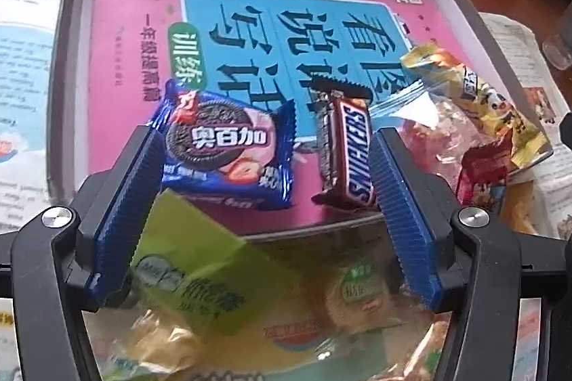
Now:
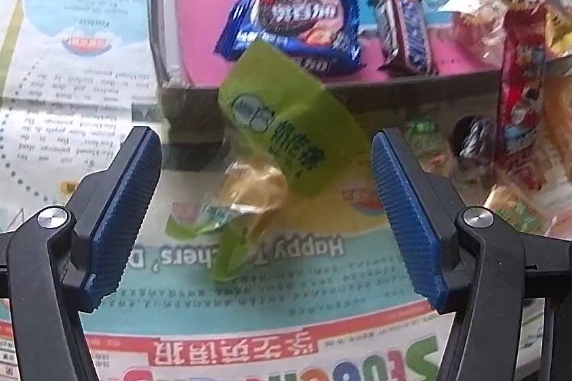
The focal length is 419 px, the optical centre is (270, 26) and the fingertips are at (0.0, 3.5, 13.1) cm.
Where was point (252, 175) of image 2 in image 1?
[161, 335]
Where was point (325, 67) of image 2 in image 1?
[249, 206]
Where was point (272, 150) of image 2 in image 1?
[183, 305]
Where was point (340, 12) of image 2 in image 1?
[272, 139]
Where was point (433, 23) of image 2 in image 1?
[382, 125]
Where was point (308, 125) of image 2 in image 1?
[226, 276]
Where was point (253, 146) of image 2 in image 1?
[161, 304]
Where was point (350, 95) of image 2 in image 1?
[275, 242]
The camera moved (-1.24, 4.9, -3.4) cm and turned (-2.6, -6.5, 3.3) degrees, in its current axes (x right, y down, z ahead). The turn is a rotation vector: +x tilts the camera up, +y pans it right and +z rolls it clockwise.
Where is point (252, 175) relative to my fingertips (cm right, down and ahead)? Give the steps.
In image 1: (161, 335)
Lens distortion: too large to triangulate
Estimated depth ≈ 16.1 cm
Right of the camera ≈ -0.7 cm
Down from the camera ≈ 6.0 cm
From the fingertips = (right, down, depth) - fingertips = (-0.7, 6.0, 16.1) - (0.0, 3.5, 13.1) = (-0.7, 2.5, 3.0) cm
If I closed now, would that point be between the fingertips? no
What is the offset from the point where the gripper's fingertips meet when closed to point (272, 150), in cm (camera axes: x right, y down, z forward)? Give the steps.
In image 1: (183, 305)
Lens distortion: too large to triangulate
Estimated depth ≈ 17.2 cm
Right of the camera ≈ 0.1 cm
Down from the camera ≈ 5.3 cm
From the fingertips = (right, down, depth) - fingertips = (0.1, 5.3, 17.2) - (0.0, 3.5, 13.1) = (0.1, 1.8, 4.1) cm
If I closed now, would that point be between the fingertips? no
